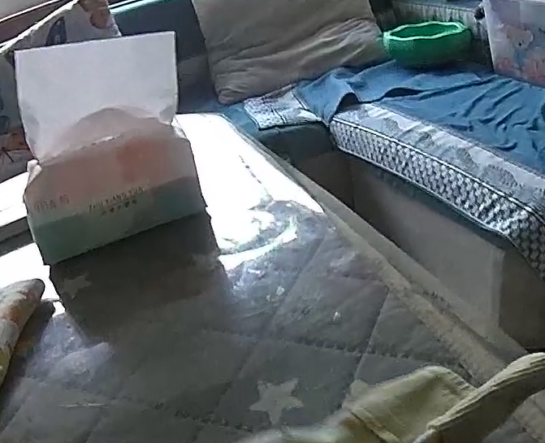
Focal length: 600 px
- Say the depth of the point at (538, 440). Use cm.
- 18.6 centimetres
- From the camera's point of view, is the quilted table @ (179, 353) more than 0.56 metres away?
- No
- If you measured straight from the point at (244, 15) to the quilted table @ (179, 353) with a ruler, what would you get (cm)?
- 182.0 centimetres
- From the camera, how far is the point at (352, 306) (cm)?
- 27.9 centimetres
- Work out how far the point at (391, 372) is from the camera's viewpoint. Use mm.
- 233 millimetres
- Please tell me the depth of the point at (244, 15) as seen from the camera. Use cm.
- 193.4 centimetres
